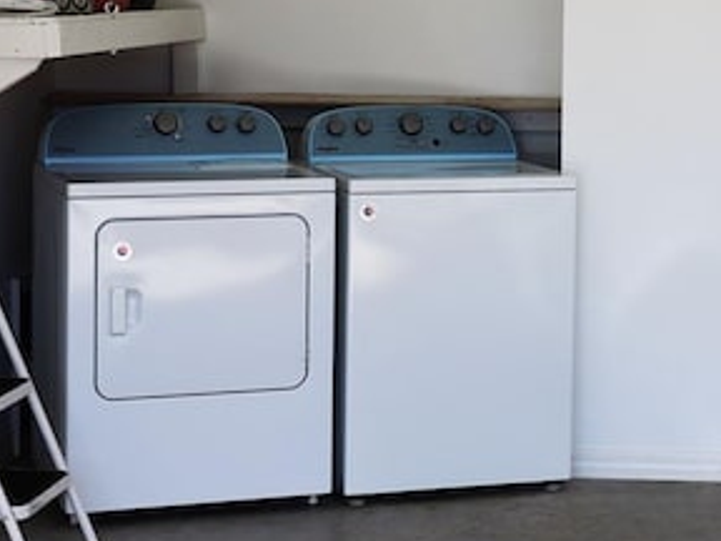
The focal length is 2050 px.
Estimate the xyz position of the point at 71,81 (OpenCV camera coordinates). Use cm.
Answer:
(-99, -65, 702)

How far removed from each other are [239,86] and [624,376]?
5.51ft

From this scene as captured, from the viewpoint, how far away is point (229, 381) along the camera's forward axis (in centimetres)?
580

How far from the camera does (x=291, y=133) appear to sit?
691cm

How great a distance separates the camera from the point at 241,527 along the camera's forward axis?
576 centimetres

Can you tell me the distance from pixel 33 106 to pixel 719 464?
8.28 feet

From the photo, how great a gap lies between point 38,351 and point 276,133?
0.99 m

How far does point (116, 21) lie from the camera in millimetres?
5758

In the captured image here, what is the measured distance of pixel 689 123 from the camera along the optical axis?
6212mm

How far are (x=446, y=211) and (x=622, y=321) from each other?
2.42 feet

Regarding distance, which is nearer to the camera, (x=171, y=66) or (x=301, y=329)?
(x=301, y=329)

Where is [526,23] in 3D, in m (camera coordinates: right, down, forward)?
(0.56, -0.84, 6.90)

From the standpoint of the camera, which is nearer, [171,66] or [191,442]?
[191,442]

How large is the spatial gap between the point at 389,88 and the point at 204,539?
1.96m

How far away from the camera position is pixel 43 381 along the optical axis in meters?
6.12

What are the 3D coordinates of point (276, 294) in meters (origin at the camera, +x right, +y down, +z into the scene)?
(-0.24, 0.07, 5.80)

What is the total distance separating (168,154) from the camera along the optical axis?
6270mm

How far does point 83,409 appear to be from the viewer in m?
5.68

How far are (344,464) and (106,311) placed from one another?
0.85 metres

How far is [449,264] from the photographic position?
5953 millimetres
